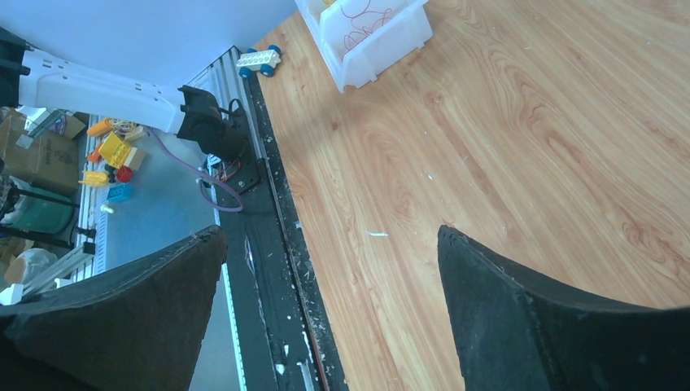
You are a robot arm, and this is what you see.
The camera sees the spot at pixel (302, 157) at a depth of 60.7 cm.
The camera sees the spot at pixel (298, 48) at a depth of 71.6 cm.
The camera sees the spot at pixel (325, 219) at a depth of 53.8 cm.
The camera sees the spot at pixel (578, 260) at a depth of 36.3 cm.
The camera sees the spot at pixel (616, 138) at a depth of 38.3 cm.
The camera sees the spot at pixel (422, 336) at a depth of 41.2 cm.
